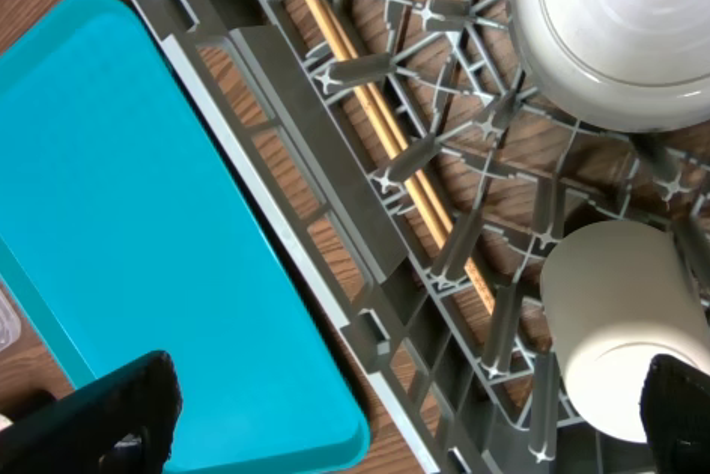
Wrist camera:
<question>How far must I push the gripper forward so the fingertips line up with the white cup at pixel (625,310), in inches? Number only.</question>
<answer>3.2</answer>
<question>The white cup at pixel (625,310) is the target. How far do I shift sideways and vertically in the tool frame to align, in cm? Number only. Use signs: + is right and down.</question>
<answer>[+8.3, +4.5]</answer>
